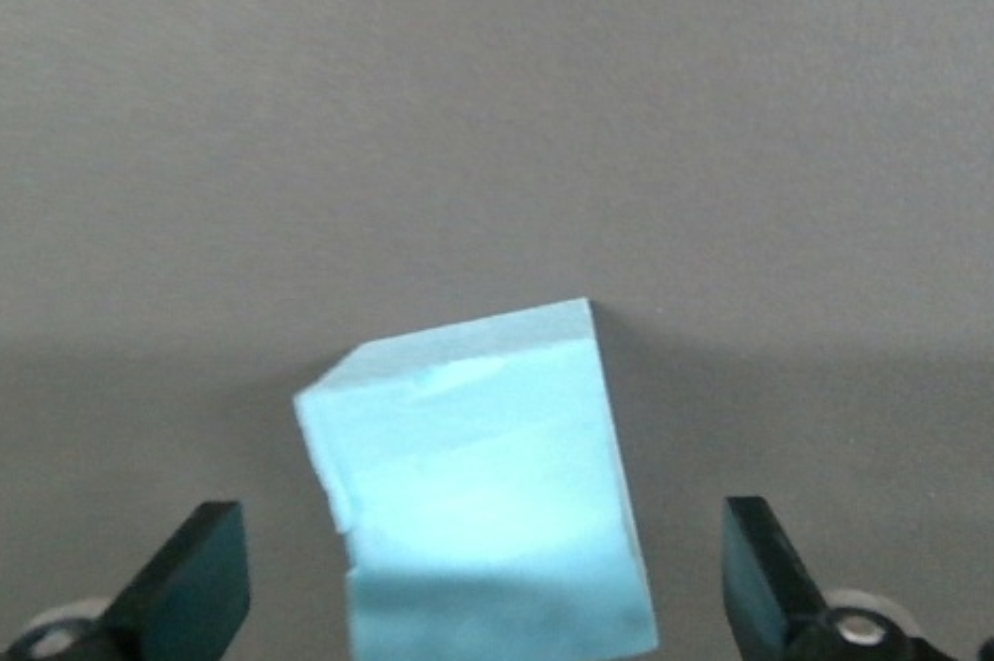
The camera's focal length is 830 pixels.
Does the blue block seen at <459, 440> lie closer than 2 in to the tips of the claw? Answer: Yes
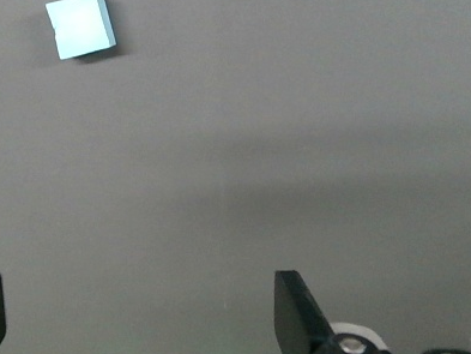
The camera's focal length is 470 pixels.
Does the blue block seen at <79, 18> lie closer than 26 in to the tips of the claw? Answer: Yes
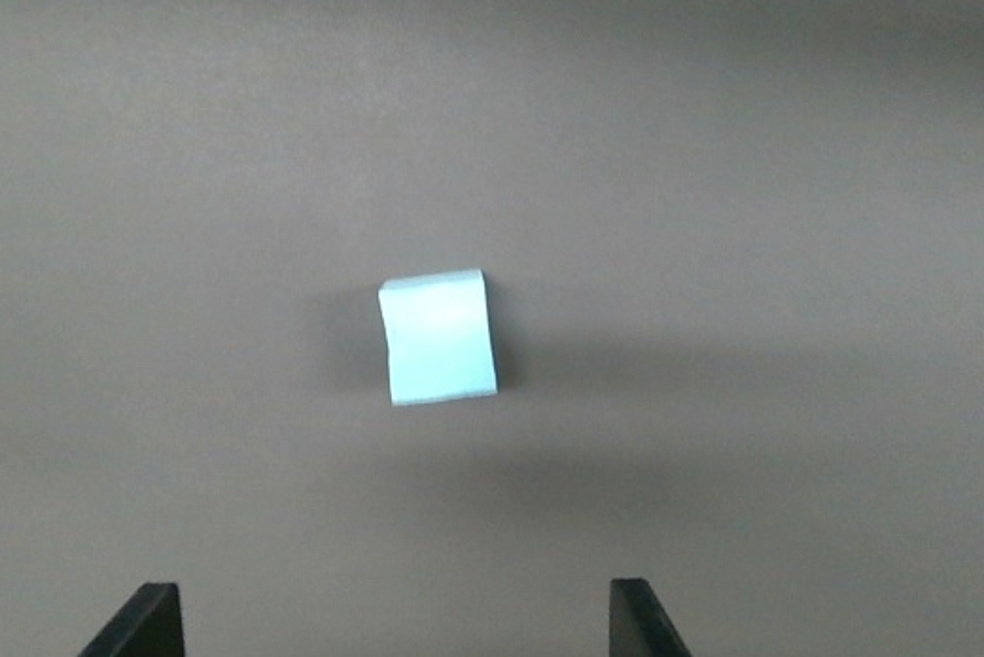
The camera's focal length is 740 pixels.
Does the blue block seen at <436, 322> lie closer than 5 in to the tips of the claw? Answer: No
